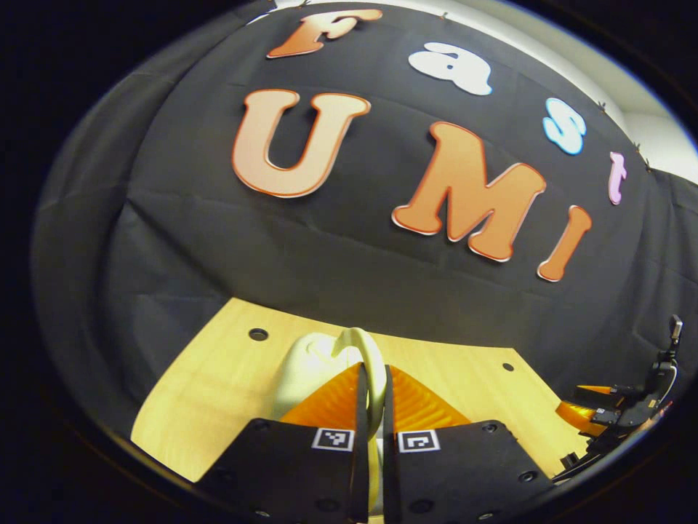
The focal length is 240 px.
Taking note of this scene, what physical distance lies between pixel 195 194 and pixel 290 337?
0.529 m

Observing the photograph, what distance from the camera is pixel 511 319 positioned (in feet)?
2.190

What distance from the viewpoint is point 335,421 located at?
7.7cm

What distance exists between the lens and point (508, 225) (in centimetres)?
52.4

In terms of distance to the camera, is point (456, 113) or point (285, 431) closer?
point (285, 431)

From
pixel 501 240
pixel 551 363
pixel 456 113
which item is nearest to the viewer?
pixel 456 113

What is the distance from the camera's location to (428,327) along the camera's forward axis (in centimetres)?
69.3

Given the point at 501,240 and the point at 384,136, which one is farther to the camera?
the point at 501,240

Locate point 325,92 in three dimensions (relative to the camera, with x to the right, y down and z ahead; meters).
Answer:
(-0.072, -0.456, 0.413)

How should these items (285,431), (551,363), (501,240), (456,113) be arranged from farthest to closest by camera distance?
(551,363) → (501,240) → (456,113) → (285,431)

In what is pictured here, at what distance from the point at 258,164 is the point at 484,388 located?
919 millimetres

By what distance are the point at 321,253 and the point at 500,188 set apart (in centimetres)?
50.9

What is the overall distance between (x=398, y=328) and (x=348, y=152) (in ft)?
1.938

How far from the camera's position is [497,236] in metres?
0.538

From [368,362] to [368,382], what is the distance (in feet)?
0.049

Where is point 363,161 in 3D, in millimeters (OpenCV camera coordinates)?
(28, -259, 482)

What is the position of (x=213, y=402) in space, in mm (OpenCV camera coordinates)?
(-285, 312, 326)

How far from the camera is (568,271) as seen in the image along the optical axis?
21.47 inches

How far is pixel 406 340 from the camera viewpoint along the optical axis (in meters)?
0.717

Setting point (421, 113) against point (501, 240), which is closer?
point (421, 113)

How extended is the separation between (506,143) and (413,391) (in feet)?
2.182

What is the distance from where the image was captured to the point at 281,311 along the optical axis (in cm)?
72.4

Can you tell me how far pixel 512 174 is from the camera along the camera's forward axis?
1.516 ft
